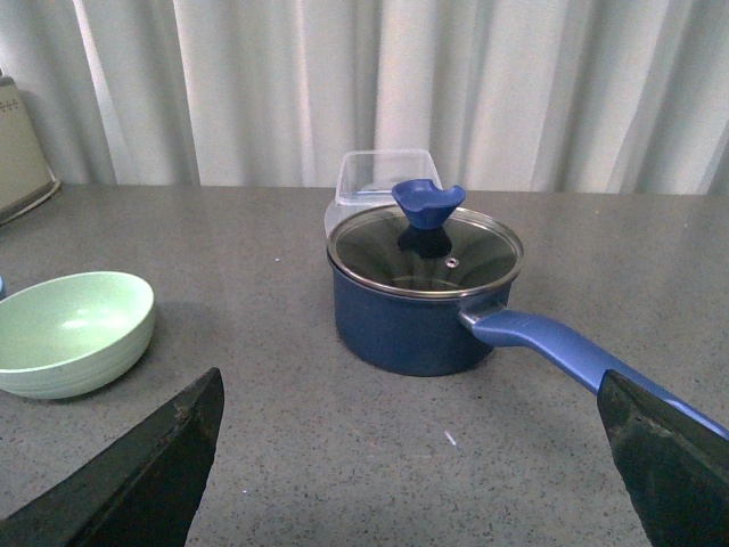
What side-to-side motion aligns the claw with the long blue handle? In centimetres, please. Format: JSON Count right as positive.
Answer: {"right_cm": 11.1}
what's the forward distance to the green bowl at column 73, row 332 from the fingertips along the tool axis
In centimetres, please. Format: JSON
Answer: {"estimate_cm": 25.1}
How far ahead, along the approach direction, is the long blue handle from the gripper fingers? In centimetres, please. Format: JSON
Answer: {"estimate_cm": 11.0}
